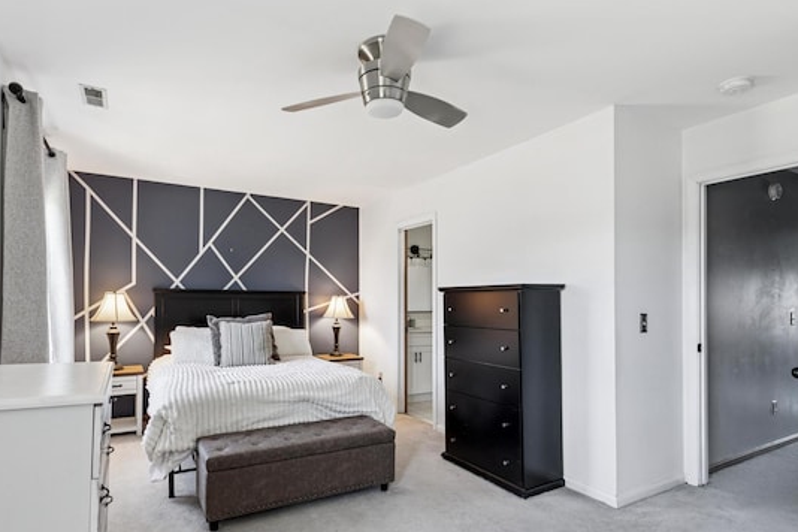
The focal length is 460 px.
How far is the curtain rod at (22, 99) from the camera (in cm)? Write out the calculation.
Edge pixels: (11, 82), (56, 156)
Real size ≈ 42.7 cm
Size in the image = √((56 - 11)² + (156 - 82)²) = 87 px
Depth = focal length · real size / size in the image = 460 · 42.7 / 87 = 225.8 cm
